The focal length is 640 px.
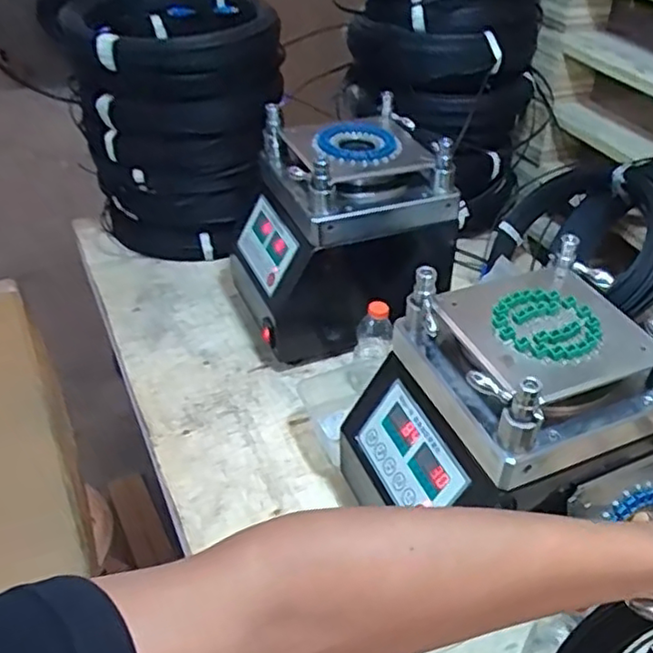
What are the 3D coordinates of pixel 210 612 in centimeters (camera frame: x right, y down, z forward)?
(-4.7, 11.6, 25.6)

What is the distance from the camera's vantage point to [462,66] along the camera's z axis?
113.2 centimetres

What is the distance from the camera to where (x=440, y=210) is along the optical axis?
0.903 meters

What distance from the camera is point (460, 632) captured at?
294mm

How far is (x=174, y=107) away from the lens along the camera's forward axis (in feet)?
3.258

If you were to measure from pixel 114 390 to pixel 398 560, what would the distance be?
5.578 feet

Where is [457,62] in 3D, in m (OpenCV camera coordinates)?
(0.225, -0.433, 1.125)

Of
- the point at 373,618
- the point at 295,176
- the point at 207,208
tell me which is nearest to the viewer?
the point at 373,618

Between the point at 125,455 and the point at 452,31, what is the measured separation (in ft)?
4.354

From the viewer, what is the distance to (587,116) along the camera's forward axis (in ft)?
4.101

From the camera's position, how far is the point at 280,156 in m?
0.940

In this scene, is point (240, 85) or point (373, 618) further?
point (240, 85)

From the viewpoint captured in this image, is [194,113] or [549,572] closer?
[549,572]

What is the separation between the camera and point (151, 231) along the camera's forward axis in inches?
45.86

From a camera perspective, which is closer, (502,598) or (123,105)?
(502,598)

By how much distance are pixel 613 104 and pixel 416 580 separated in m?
1.235

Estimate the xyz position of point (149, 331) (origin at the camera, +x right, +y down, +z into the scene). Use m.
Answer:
(-0.261, 0.015, 1.029)

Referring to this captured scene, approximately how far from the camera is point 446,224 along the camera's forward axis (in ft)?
3.059

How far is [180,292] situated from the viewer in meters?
1.112

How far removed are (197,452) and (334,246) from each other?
1.044 feet

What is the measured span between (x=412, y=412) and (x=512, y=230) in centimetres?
59.1

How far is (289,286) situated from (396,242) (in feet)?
0.524

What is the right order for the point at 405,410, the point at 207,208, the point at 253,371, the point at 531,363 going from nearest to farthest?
the point at 531,363
the point at 405,410
the point at 253,371
the point at 207,208
